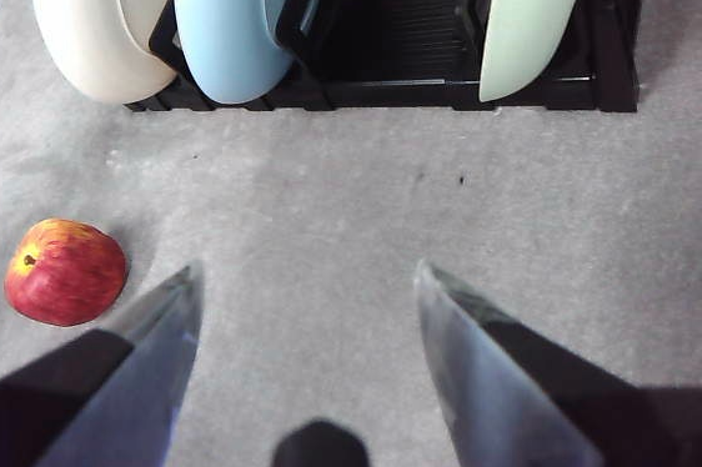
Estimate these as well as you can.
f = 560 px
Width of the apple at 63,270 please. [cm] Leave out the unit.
7.4

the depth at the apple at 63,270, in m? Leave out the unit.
0.369

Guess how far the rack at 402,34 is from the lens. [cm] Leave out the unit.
37.0

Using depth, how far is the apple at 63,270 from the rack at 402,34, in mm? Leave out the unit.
270

